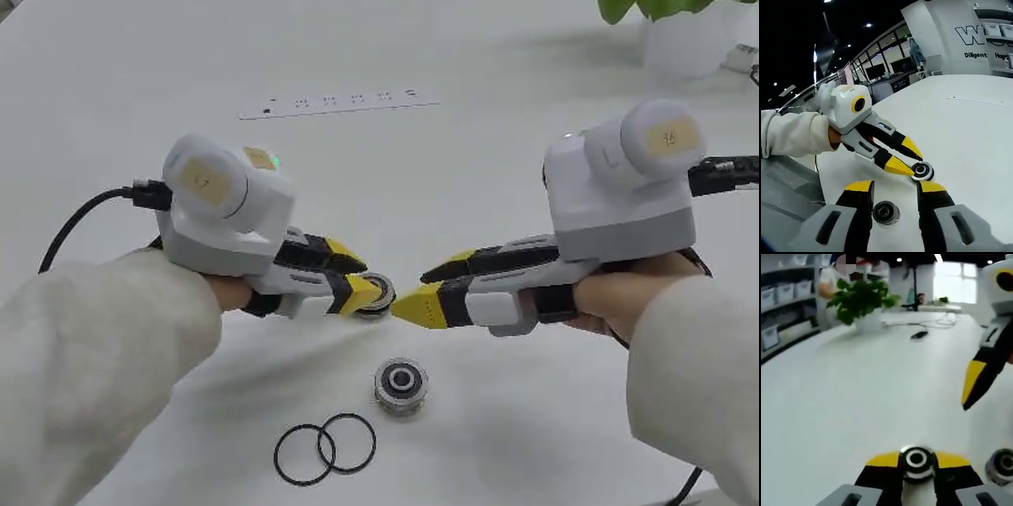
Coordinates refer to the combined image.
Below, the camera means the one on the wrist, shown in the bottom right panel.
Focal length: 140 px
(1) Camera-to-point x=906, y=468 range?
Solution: 11.6 cm
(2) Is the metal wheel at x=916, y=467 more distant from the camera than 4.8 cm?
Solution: Yes
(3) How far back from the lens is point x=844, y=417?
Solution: 21.6 cm
